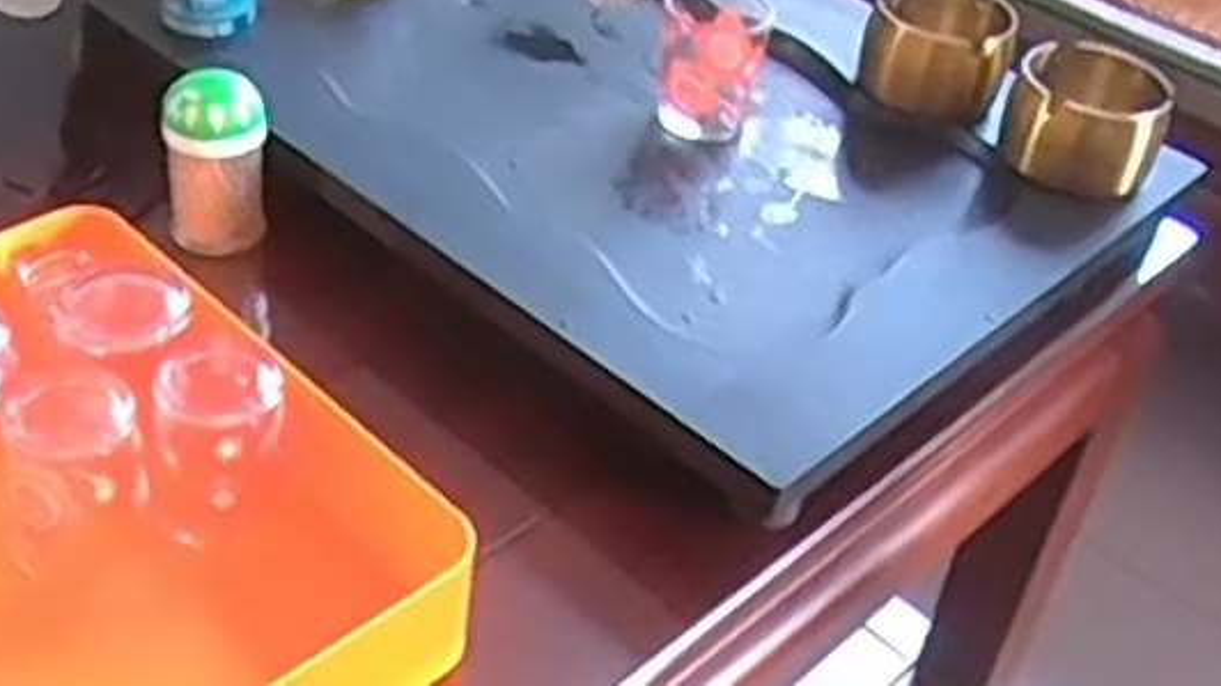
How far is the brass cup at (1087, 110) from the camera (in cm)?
79.2
